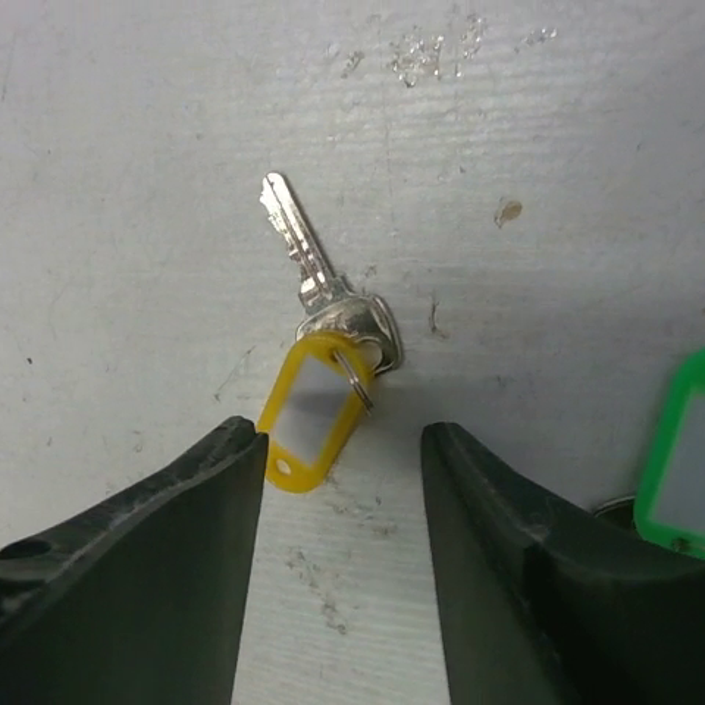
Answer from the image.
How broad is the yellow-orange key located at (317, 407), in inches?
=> 0.9 inches
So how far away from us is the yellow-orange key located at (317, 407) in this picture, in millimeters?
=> 162 millimeters
